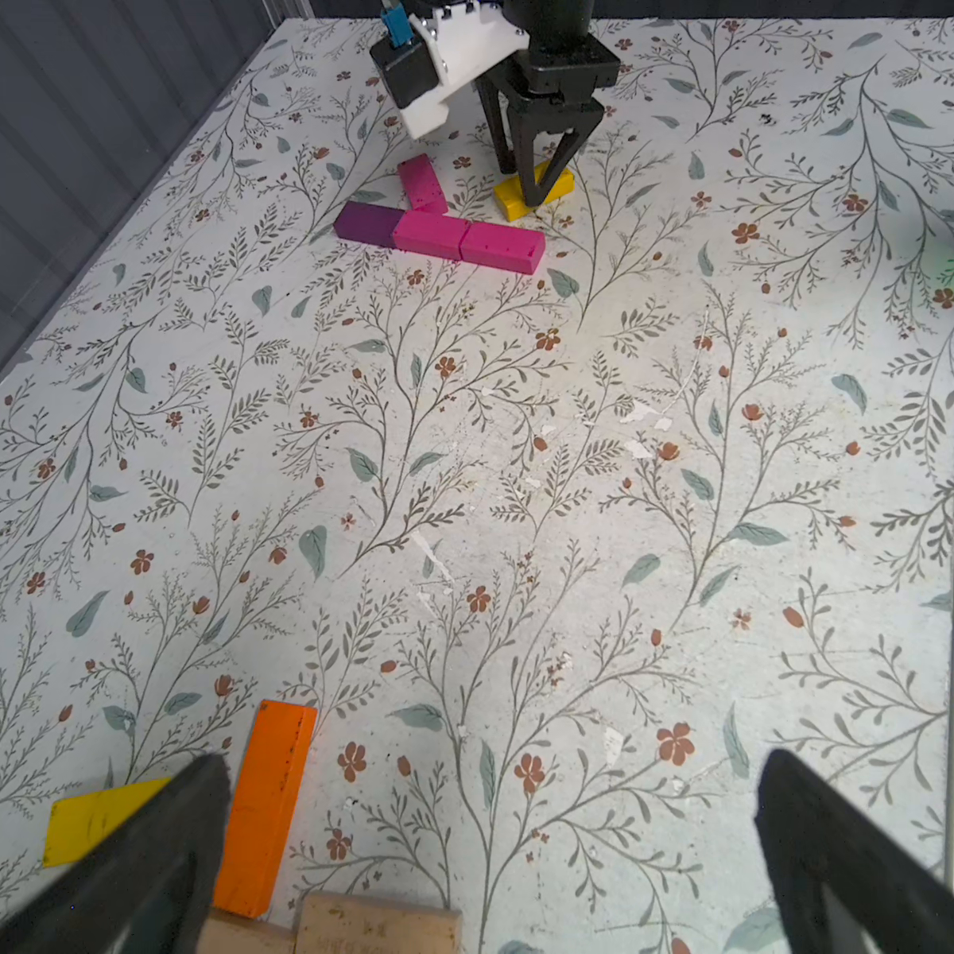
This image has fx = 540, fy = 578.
Input: Taking the gripper as zero, is the purple block @ column 364, row 223's sideways error toward the camera's right or left? Answer in JSON.
Output: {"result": "left"}
Input: Tallying items from right to left across the image, does the yellow block @ column 83, row 820 get tallied before the orange block @ column 269, row 783? Answer in JSON.
Output: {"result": "no"}
Input: Seen from in front of a backlit sign showing this photo, does the orange block @ column 269, row 783 appear to the right or left of the yellow block @ column 83, row 820? Answer in JSON.
Output: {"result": "right"}
Input: If a flash went off at the camera, which object would its light reach last, the plain tan block @ column 370, row 919 or the purple block @ column 364, row 223? Answer in JSON.
Output: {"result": "the purple block"}
Input: If the two objects were actually the same size, which would look bigger in the image, the orange block @ column 269, row 783 or the purple block @ column 364, row 223? Answer in JSON.
Output: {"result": "the orange block"}
